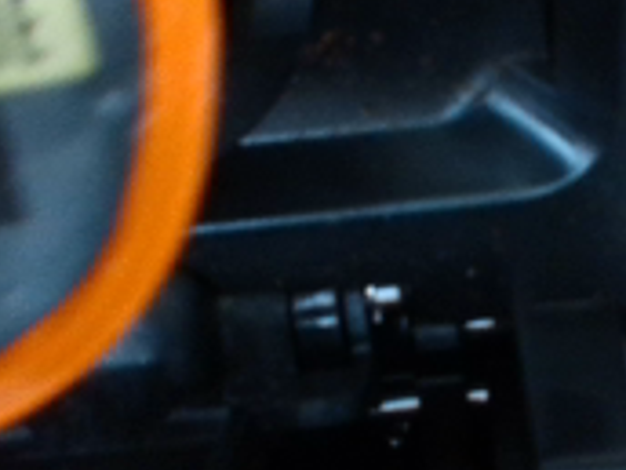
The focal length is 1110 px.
What's the z-distance of the spot at pixel (114, 398) from the camera?
Answer:
about 4.4 in
What's the z-distance of the spot at pixel (165, 442) from the camera?
Answer:
about 4.3 in
What's the z-distance of the spot at pixel (500, 409) from the camera?
Answer:
about 5.0 in
What's the z-distance of the spot at pixel (478, 118) from the camera?
Answer:
about 4.1 in
What's the z-distance of the spot at pixel (289, 413) from the camera?
Answer:
about 4.5 in
What's the z-distance of the spot at pixel (256, 49) from the camera?
Answer:
about 3.5 in
What distance is the spot at pixel (620, 1) from the camera at?
Answer:
about 3.4 in
